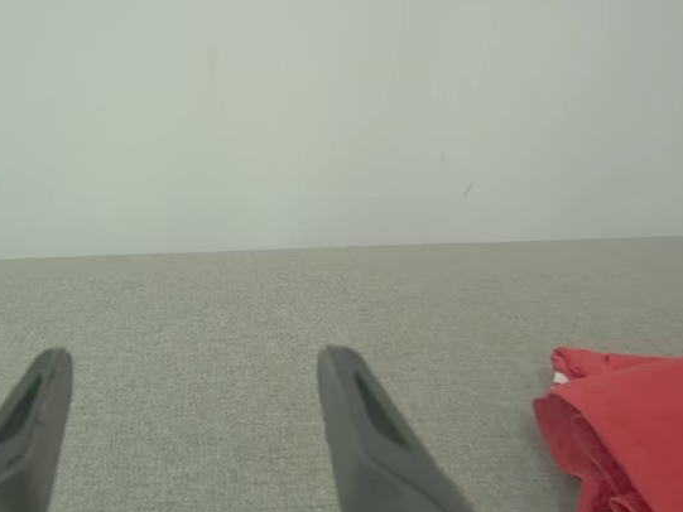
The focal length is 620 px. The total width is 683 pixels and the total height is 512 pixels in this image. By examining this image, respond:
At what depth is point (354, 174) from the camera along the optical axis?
70.5 centimetres

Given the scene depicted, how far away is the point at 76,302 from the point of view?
405 millimetres

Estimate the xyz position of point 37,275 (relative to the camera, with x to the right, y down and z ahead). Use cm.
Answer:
(-23.5, 1.2, 44.9)

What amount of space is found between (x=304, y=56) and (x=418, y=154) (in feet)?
0.524

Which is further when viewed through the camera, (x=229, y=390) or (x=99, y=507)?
(x=229, y=390)

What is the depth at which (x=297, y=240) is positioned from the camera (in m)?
0.719

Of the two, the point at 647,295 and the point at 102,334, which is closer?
the point at 102,334

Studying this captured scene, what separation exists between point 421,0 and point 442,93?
0.301 ft

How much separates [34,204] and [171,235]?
0.155m

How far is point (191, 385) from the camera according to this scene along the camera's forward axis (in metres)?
0.315

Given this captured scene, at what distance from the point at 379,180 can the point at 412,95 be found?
0.090 metres

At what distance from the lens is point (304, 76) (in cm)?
65.8

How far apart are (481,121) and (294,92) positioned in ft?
0.648

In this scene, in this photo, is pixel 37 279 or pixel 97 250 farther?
pixel 97 250

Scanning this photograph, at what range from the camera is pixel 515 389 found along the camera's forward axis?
1.103 feet

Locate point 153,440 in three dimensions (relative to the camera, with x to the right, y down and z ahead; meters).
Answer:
(-0.087, 0.087, 0.273)

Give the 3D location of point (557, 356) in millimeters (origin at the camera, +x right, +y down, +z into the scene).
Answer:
(108, 52, 341)

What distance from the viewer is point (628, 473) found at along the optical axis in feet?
0.818

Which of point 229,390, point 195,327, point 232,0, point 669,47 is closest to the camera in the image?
point 229,390

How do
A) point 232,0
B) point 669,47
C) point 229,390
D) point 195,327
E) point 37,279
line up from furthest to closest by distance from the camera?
point 669,47 → point 232,0 → point 37,279 → point 195,327 → point 229,390

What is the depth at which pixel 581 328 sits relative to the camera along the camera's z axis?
0.405 m

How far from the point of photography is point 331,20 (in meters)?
0.645

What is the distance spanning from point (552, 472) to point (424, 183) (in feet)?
1.556
